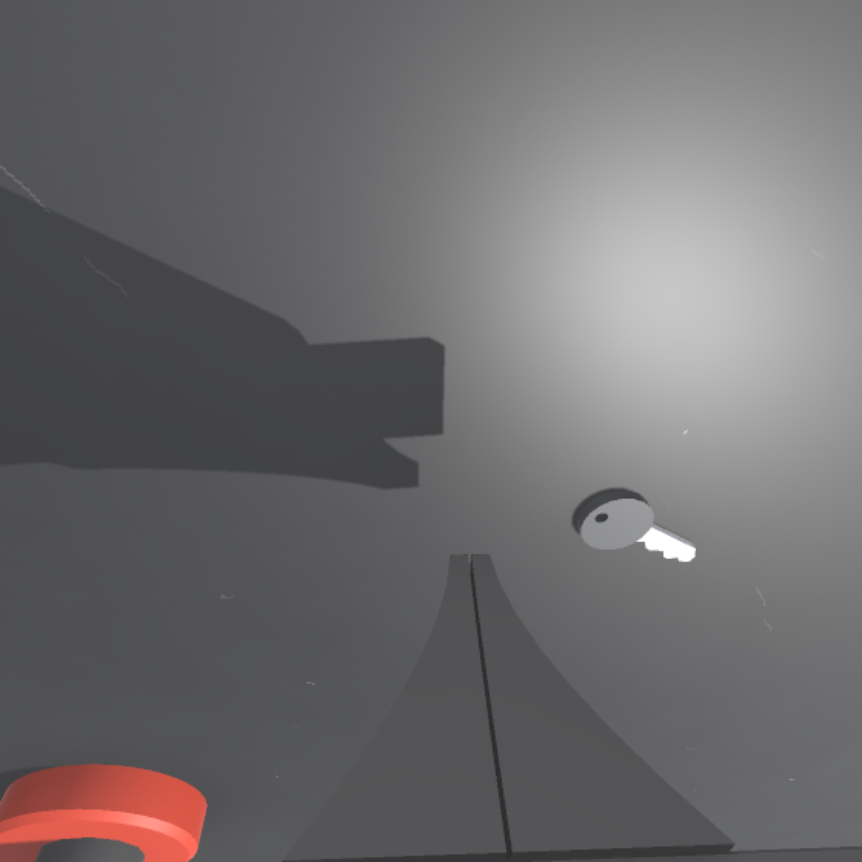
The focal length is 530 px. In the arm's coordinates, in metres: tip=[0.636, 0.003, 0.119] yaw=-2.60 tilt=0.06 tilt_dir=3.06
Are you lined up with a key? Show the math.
Key: pixel (628, 525)
Where the gripper would land: (457, 494)
Offset right in the picture ≈ 0.051 m
Offset up in the picture ≈ -0.013 m
Picture right, in the arm's axes = (cos(yaw), sin(yaw)) = (cos(-2.60), sin(-2.60)) = (-0.857, -0.516)
Picture up, in the arm's axes = (-sin(yaw), cos(yaw)) = (0.516, -0.857)
Move = offset right × picture right + offset up × picture up = 0.051 × (-0.857, -0.516) + (-0.013) × (0.516, -0.857) = (-0.050, -0.015) m
Goal = tip + move = (0.636, 0.003) + (-0.050, -0.015) = (0.586, -0.012) m
Length of the move = √((-0.050)² + (-0.015)²) = 0.052 m
Lined up (within 0.02 m)? 0.052 ≥ 0.02, so no
